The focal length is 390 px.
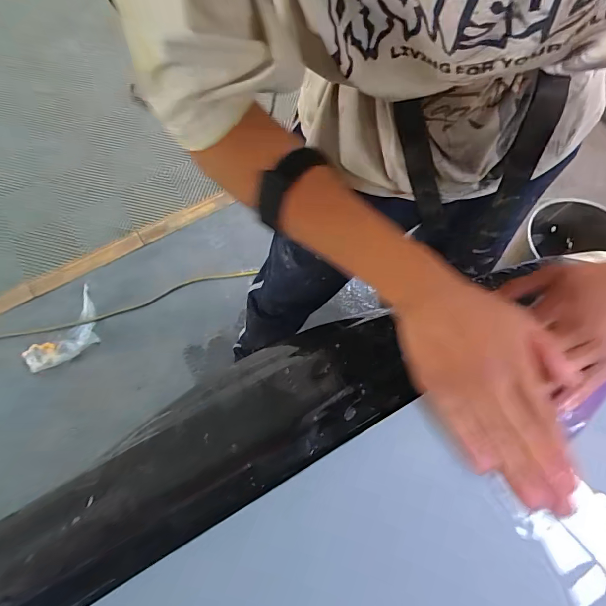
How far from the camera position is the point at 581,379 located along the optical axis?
301 mm

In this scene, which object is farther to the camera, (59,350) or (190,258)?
(190,258)

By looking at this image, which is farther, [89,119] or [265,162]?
[89,119]

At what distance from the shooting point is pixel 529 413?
0.28 meters

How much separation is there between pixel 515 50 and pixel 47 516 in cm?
52.8

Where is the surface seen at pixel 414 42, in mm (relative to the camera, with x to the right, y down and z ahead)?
(91, -213, 318)

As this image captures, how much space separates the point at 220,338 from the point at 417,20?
111.4 cm

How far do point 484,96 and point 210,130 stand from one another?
0.923 ft

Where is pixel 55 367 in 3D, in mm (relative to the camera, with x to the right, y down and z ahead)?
(-812, 212, 1274)

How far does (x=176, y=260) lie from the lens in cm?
147.0

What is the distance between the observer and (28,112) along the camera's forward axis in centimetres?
133.2

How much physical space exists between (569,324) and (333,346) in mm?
229

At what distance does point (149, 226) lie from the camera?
138.2 cm

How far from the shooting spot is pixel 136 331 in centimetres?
133.4

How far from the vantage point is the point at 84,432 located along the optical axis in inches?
50.42

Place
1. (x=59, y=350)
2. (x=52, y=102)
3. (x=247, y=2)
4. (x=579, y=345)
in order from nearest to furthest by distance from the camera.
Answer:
(x=247, y=2)
(x=579, y=345)
(x=59, y=350)
(x=52, y=102)

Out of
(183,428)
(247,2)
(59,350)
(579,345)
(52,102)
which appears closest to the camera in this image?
(247,2)

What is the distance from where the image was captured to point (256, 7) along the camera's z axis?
26.8 cm

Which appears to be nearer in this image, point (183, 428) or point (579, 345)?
point (579, 345)

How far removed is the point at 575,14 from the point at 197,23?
25.0 cm

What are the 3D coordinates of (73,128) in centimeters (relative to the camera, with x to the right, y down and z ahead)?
(-83.9, -63.8, 141.8)

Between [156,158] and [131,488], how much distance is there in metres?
1.44

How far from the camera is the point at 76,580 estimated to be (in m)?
0.26
